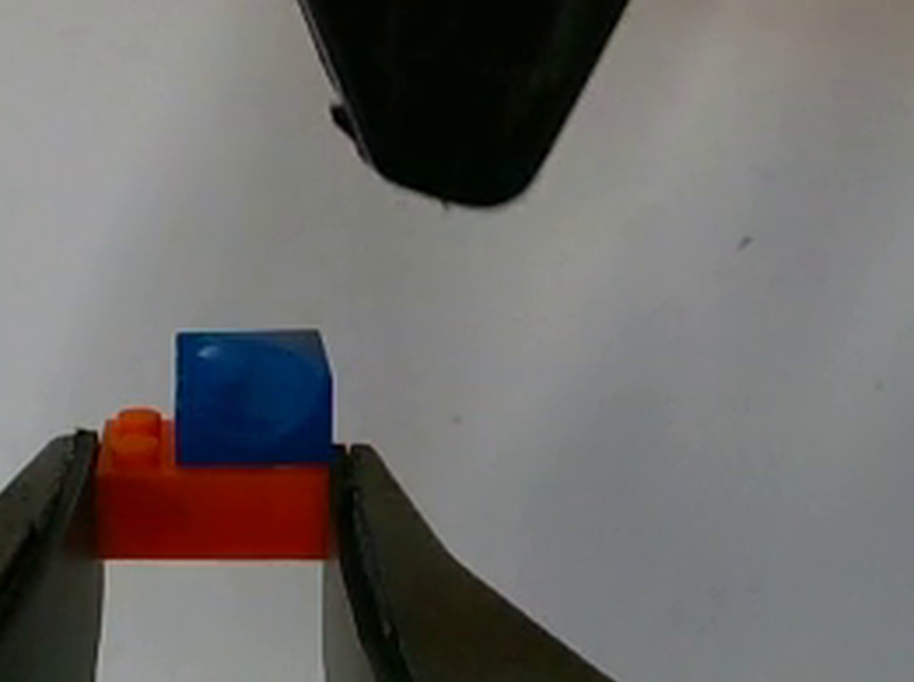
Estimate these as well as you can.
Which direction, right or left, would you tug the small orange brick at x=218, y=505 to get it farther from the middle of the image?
left
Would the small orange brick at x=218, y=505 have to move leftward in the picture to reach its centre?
no
